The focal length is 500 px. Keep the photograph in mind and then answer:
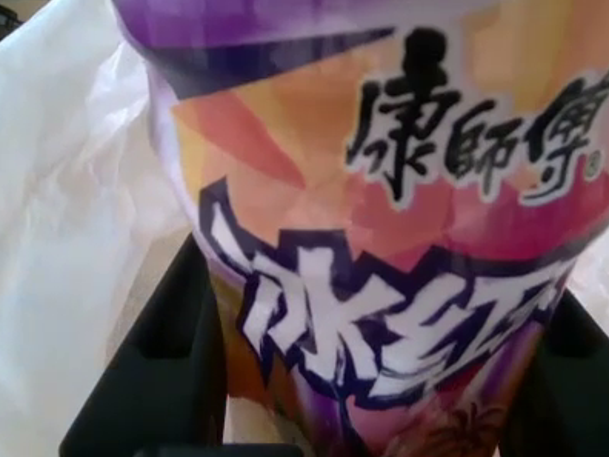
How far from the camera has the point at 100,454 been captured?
0.212 feet

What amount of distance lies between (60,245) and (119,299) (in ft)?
0.117

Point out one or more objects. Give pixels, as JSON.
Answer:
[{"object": "bottle", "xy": [408, 182]}]

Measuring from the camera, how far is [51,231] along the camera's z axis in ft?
0.409

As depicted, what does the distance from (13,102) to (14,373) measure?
61 mm

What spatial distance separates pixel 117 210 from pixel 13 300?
40mm

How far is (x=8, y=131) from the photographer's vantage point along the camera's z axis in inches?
4.43

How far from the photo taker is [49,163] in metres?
0.123

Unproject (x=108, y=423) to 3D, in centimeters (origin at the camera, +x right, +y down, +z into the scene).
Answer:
(-2.6, 2.6, 6.8)

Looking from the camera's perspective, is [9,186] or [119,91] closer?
[9,186]

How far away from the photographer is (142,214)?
157mm

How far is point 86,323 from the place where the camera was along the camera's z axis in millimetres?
144

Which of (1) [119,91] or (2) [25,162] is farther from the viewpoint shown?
(1) [119,91]

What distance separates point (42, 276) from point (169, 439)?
0.076 m

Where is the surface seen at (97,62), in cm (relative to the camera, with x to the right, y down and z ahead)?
(-5.3, -4.3, 13.1)

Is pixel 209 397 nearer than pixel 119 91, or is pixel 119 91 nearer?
pixel 209 397

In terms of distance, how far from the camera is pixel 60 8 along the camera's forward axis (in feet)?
0.404

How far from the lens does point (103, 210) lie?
142 millimetres
